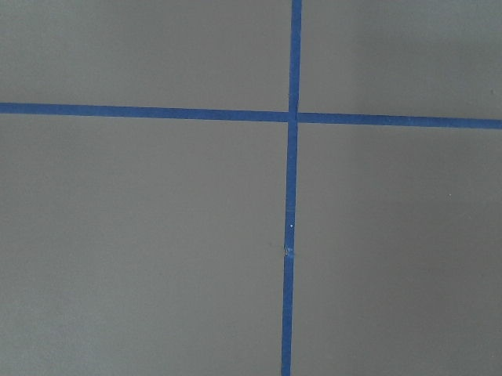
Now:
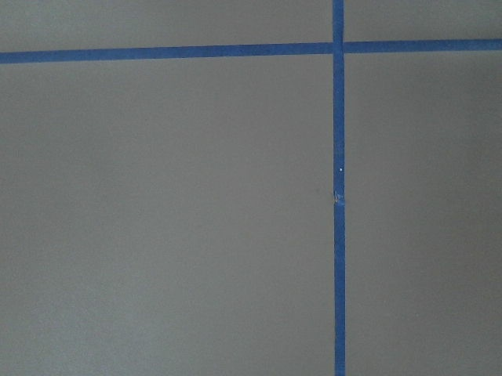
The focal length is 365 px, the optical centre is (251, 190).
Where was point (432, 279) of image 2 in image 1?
[368, 325]
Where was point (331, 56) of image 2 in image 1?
[286, 124]
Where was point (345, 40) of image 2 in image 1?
[299, 111]
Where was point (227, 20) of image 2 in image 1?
[193, 86]
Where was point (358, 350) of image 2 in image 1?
out of view
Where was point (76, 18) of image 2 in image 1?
[48, 74]
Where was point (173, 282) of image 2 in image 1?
[132, 325]
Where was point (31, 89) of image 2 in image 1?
[0, 138]
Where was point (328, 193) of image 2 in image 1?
[279, 246]
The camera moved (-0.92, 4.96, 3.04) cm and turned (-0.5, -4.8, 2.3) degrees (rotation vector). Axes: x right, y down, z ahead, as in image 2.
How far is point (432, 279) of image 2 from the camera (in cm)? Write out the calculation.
In image 1: (368, 325)
Lens distortion: small
With the camera's turn undone = (368, 325) rotated by (0.5, 4.8, -2.3) degrees = (408, 320)
Disparity in y = 320 - 279 = 41 px
Pixels from centre = 320 - 190 = 130 px
Depth = (focal length × move down - pixels from centre × move ahead) / disparity = (365 × 4.96 - 130 × 3.04) / 41 = (1810.4 - 395.2) / 41 = 1415.2 / 41 = 34.5 cm
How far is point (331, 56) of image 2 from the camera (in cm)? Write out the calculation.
In image 1: (286, 124)
Lens distortion: small
With the camera's turn undone = (286, 124) rotated by (0.5, 4.8, -2.3) degrees = (314, 118)
Disparity in y = 118 - 56 = 62 px
Pixels from centre = 118 - 190 = -72 px
Depth = (focal length × move down - pixels from centre × move ahead) / disparity = (365 × 4.96 - (-72) × 3.04) / 62 = (1810.4 - (-218.88)) / 62 = 2029.28 / 62 = 32.7 cm
